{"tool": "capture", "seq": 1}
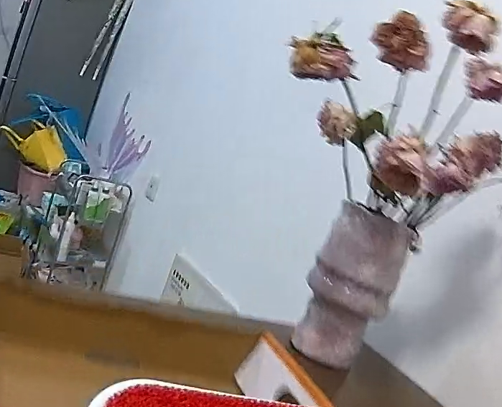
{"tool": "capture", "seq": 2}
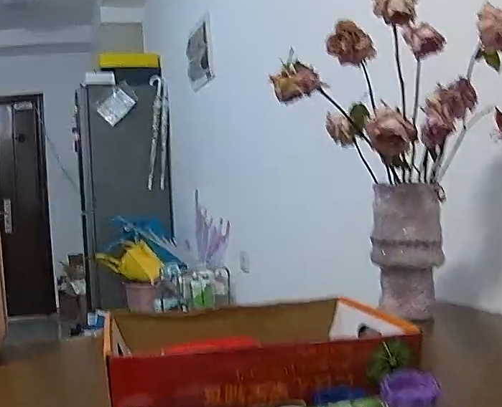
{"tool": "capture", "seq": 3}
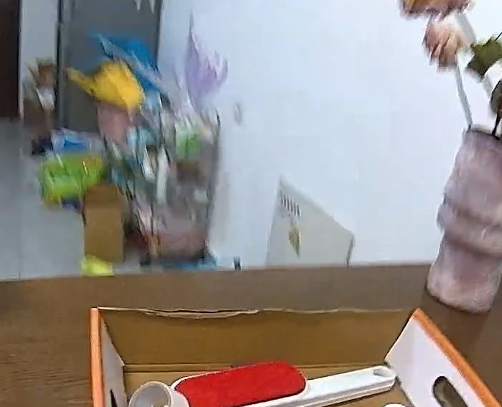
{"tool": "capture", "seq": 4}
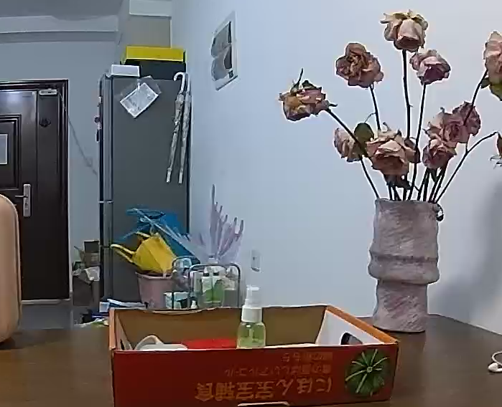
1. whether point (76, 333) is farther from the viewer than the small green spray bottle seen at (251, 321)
Yes
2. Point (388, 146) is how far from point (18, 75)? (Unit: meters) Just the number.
4.81
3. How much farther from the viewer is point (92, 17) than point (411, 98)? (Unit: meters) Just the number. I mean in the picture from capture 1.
1.90
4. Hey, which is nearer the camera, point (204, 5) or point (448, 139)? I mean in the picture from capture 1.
point (448, 139)
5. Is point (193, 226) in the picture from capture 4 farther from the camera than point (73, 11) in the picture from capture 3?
Yes
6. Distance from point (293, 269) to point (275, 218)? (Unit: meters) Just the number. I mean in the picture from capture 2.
0.23
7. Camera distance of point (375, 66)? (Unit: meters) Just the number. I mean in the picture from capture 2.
1.37
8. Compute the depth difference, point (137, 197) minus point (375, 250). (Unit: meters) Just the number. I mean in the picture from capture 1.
1.45
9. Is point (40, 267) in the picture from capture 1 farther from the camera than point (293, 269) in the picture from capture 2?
Yes
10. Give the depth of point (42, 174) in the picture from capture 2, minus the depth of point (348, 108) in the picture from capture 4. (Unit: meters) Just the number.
3.23
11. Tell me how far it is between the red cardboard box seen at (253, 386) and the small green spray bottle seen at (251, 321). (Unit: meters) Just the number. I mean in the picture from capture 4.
0.07
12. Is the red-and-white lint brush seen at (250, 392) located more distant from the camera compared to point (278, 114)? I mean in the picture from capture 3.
No
